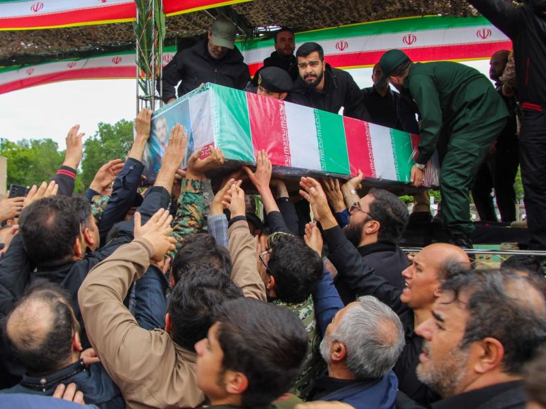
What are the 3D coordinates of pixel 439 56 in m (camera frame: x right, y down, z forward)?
(1.94, -1.73, 5.65)

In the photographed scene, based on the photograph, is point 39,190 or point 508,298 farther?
point 39,190

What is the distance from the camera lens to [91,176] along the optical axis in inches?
1670

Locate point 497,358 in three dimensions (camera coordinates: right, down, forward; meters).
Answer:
(0.63, 0.43, 1.36)

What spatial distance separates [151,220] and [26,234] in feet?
1.87

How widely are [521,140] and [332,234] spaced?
5.78 ft

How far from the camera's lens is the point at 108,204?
9.37 feet

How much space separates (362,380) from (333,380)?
112 mm

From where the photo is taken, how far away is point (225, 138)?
9.30 ft

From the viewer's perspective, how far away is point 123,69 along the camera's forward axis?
23.3ft

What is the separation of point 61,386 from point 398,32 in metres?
5.37

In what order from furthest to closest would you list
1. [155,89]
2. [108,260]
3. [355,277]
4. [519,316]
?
1. [155,89]
2. [355,277]
3. [108,260]
4. [519,316]

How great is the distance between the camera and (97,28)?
6030mm

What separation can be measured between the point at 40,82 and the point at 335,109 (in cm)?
583

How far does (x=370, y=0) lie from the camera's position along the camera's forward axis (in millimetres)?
4993

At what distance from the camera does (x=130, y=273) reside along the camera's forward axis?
5.95 ft

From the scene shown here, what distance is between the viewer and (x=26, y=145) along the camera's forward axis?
5517cm

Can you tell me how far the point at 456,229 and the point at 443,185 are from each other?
1.12 ft

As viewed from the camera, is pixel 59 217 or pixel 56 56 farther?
pixel 56 56

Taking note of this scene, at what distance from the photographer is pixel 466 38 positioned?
562 cm

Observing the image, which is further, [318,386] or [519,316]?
[318,386]

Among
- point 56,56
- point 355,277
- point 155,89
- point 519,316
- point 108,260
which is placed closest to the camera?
point 519,316

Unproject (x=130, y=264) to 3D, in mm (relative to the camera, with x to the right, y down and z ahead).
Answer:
(-542, 230, 1819)
